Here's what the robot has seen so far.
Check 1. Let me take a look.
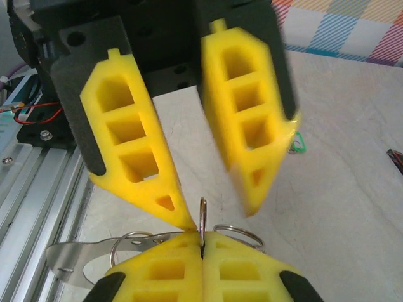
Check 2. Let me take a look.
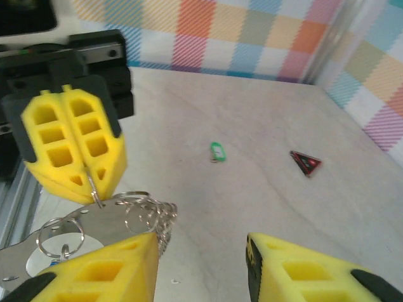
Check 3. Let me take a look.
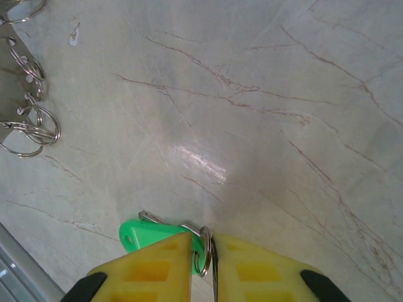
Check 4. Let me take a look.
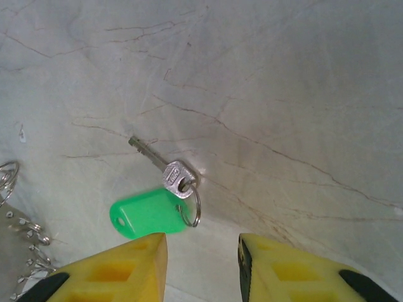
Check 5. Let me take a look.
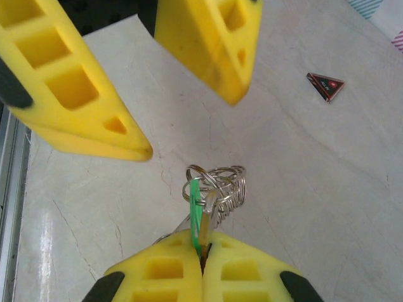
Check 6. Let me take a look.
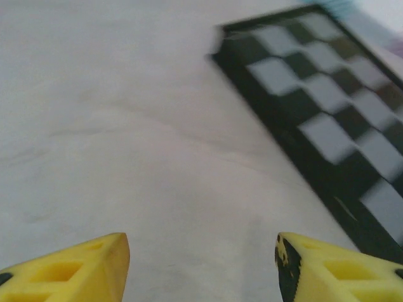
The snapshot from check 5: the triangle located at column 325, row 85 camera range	42.4 centimetres.
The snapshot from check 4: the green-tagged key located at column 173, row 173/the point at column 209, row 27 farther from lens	The green-tagged key located at column 173, row 173.
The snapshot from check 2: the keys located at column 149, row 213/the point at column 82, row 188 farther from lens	The keys located at column 149, row 213.
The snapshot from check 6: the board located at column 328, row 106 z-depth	25.0 centimetres.
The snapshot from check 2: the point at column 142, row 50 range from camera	65.4 centimetres.
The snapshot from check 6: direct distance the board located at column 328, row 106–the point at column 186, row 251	19.3 centimetres.
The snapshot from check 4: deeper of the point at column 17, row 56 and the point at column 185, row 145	The point at column 17, row 56.
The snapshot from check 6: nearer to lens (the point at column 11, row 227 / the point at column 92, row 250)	The point at column 92, row 250.
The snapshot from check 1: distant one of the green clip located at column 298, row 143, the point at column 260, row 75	The green clip located at column 298, row 143.
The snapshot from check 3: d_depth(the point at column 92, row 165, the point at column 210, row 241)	2.8 centimetres.
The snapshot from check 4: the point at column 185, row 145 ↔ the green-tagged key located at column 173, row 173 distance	1.4 centimetres.
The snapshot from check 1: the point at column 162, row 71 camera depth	11.9 centimetres.
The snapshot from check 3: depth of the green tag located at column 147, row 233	11.1 centimetres.
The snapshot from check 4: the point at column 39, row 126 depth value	13.2 centimetres.
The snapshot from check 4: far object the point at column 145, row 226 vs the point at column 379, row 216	The point at column 145, row 226.
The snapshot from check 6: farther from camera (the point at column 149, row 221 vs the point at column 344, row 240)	The point at column 344, row 240.
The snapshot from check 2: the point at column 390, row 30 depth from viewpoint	59.9 centimetres.
